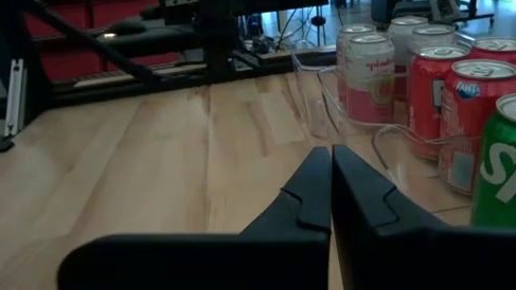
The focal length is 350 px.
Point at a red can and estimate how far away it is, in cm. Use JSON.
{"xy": [481, 79], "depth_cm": 29.6}
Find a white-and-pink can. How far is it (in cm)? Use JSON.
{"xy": [371, 51], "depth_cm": 44.1}
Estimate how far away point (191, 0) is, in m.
0.55
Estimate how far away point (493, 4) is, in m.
4.59
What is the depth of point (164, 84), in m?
0.74
